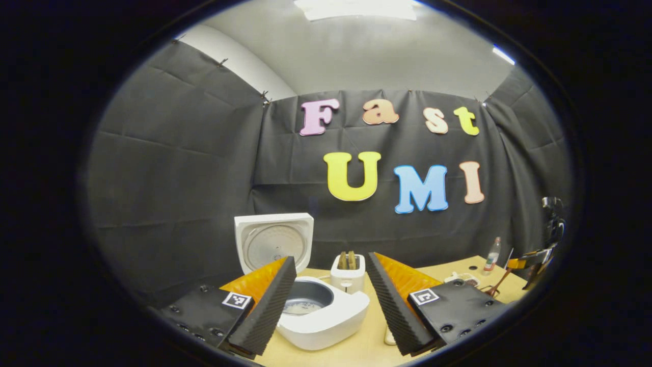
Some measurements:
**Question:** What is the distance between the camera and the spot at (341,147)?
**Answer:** The spot at (341,147) appears at a camera distance of 56.8cm.

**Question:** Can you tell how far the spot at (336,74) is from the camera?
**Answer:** The spot at (336,74) sits 219.8cm from the camera.

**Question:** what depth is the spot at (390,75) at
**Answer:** The depth of the spot at (390,75) is 196.8cm.

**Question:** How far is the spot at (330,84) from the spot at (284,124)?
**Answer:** The real-world distance between the spot at (330,84) and the spot at (284,124) is approximately 259.3cm.

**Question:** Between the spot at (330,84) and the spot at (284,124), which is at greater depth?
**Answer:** In this photo, of the spot at (330,84) and the spot at (284,124), the more distant one is the spot at (330,84).

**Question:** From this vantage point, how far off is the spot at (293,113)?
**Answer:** The scene depth at the spot at (293,113) is 63.2cm.

